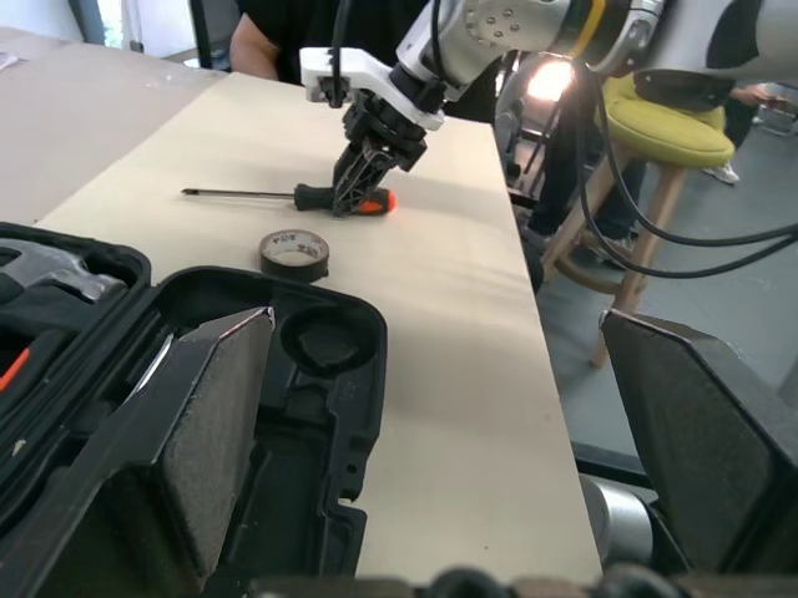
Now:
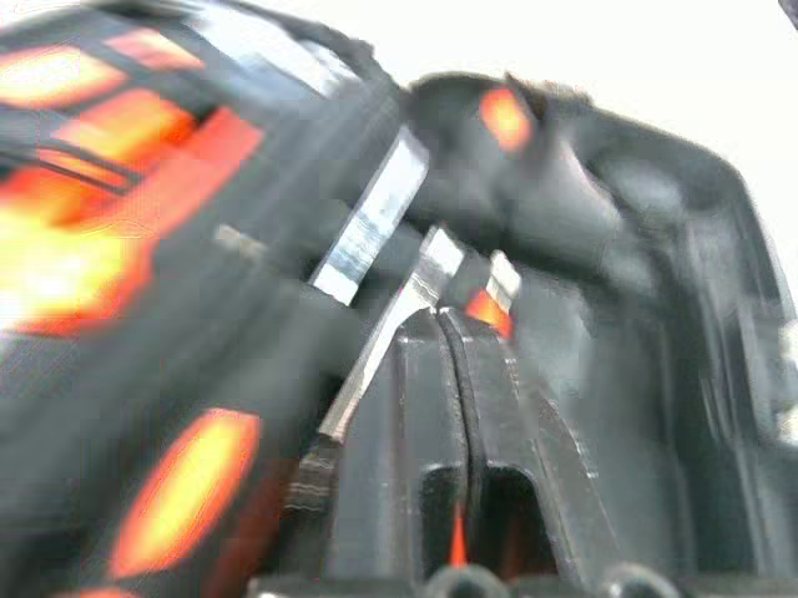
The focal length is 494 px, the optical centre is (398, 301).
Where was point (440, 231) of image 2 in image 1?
hidden
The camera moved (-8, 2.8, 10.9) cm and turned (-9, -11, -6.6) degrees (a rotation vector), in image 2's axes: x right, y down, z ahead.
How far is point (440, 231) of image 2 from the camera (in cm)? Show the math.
Match in image 1: hidden, so can't triangulate
Depth ~ 16.7 cm
